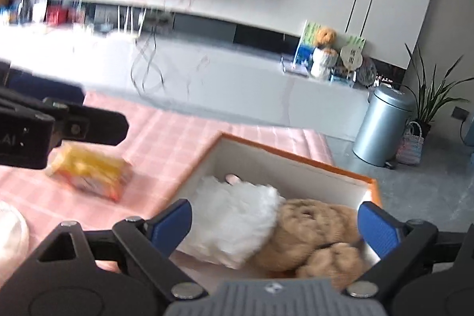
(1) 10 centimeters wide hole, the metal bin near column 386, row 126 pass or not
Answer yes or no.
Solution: no
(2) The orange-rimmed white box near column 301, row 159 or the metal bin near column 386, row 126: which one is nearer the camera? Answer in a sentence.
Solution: The orange-rimmed white box is nearer.
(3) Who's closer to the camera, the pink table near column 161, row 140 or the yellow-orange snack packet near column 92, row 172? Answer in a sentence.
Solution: The closer one is the yellow-orange snack packet.
